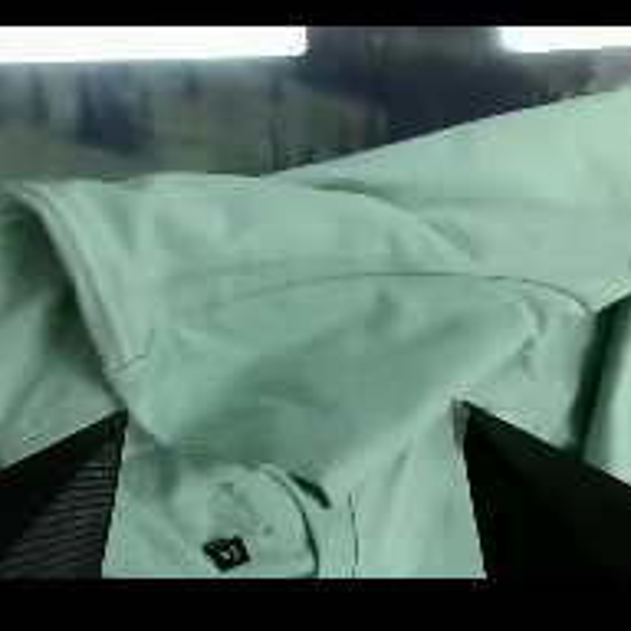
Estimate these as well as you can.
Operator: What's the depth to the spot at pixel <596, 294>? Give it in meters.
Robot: From the lens, the spot at pixel <596, 294> is about 0.417m away.
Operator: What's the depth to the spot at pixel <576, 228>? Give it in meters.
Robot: From the lens, the spot at pixel <576, 228> is about 0.408m away.
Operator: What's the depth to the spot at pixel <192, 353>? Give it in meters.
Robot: From the lens, the spot at pixel <192, 353> is about 0.312m away.
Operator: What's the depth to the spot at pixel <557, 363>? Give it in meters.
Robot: From the lens, the spot at pixel <557, 363> is about 0.431m away.
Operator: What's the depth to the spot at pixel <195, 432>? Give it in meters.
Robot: From the lens, the spot at pixel <195, 432> is about 0.314m away.
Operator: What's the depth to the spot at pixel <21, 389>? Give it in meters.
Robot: From the lens, the spot at pixel <21, 389> is about 0.279m away.
